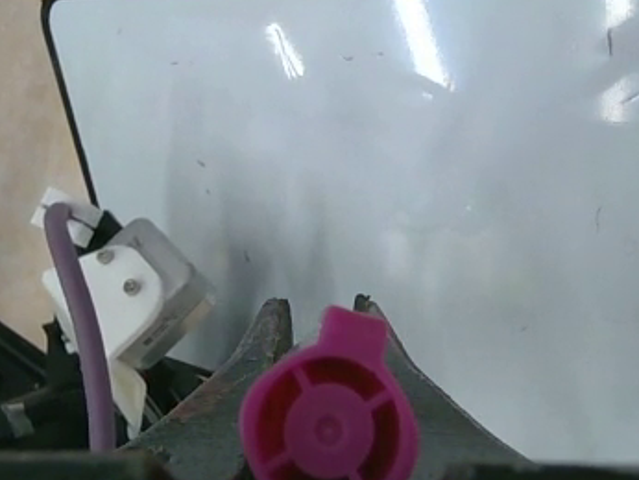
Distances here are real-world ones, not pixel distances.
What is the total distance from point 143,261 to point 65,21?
140 millimetres

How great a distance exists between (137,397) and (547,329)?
0.513 ft

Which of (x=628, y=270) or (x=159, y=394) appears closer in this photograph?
(x=628, y=270)

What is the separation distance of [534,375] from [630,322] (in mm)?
47

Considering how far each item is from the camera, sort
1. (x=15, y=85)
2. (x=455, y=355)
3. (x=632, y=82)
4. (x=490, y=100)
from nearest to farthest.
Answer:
1. (x=632, y=82)
2. (x=490, y=100)
3. (x=455, y=355)
4. (x=15, y=85)

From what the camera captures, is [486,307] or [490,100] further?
[486,307]

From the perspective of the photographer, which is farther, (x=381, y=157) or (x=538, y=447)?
(x=538, y=447)

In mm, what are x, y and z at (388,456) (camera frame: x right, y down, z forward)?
(7, 22, 73)

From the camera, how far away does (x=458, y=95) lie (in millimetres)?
246

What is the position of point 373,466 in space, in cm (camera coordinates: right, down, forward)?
(0.5, 2.2, 7.2)

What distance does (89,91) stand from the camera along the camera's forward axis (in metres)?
0.34

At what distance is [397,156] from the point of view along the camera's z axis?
0.27 metres

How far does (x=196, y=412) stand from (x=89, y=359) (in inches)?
6.88

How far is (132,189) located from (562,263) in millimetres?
209

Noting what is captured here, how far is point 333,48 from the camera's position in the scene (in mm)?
264

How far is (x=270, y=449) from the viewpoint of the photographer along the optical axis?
0.242 ft

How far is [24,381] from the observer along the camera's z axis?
0.52 m

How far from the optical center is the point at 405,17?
0.24 meters

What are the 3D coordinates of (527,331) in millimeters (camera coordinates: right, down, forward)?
(79, 35, 275)

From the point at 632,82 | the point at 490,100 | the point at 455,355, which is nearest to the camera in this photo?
the point at 632,82

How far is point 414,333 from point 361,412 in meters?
0.23

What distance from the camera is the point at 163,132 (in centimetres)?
32.9

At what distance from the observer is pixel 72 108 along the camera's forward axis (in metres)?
0.35
